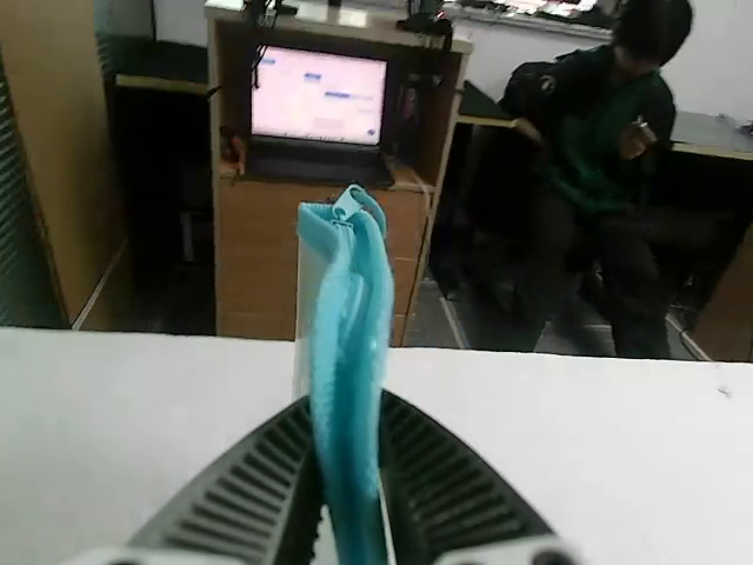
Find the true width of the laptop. approx. 1.1 ft
